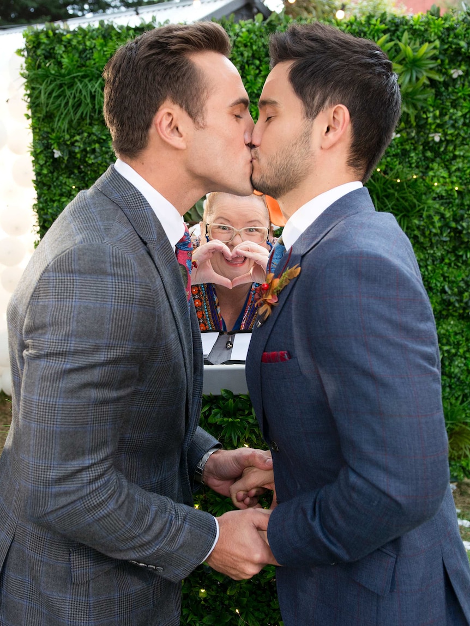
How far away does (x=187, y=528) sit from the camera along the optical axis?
152cm

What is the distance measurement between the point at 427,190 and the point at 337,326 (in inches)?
157

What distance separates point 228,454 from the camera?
6.68ft

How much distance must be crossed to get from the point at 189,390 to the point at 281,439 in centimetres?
33

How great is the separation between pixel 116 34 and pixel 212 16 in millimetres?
2460

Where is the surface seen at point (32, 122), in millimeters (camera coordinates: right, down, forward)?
(-1839, -1727, 4934)

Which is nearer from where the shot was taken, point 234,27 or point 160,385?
point 160,385

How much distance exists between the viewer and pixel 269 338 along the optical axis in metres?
1.46

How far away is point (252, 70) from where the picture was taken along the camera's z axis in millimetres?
4648

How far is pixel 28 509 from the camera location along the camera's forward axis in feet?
4.44

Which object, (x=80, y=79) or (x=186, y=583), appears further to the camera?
(x=80, y=79)

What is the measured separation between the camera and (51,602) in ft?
5.02

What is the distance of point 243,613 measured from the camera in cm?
213

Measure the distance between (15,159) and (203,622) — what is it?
475cm

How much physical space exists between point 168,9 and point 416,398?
25.6 feet

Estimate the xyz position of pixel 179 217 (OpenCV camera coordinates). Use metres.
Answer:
(-0.19, -0.32, 1.83)

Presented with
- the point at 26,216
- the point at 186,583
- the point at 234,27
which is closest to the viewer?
the point at 186,583

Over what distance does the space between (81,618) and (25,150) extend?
15.7ft

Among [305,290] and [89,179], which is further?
[89,179]

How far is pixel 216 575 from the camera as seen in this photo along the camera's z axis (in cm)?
205

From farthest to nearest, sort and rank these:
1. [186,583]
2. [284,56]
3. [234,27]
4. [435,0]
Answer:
[435,0] > [234,27] > [186,583] > [284,56]

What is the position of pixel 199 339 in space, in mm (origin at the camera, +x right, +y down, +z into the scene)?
(-119, 88, 1836)

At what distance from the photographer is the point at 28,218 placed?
5.59 m
